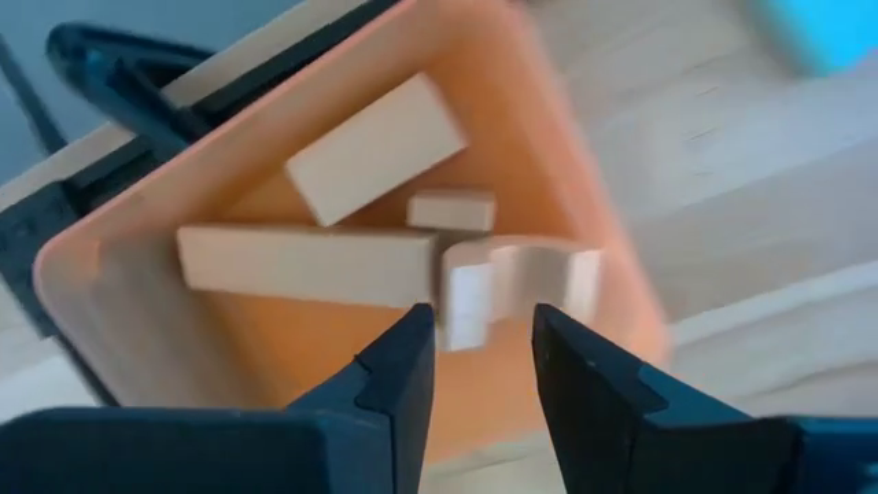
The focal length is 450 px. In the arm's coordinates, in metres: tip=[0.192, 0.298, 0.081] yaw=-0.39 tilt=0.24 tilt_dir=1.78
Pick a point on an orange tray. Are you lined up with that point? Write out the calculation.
Orange tray: pixel (549, 179)
Where the gripper would land: (490, 292)
Gap right in the image: about 0.022 m
Gap up in the image: about 0.037 m
Image right, in the arm's axes = (cos(yaw), sin(yaw)) = (cos(-0.39), sin(-0.39)) = (0.925, -0.380)
Image up, in the arm's axes = (-sin(yaw), cos(yaw)) = (0.380, 0.925)
Move = gap right * image right + gap up * image up = 0.022 * (0.925, -0.380) + 0.037 * (0.380, 0.925) = (0.034, 0.026) m
Target = tip + move = (0.192, 0.298) + (0.034, 0.026) = (0.226, 0.324) m
Length of the move = sqrt(0.034^2 + 0.026^2) = 0.043 m
Lined up (within 0.02 m)? 0.043 >= 0.02, so no
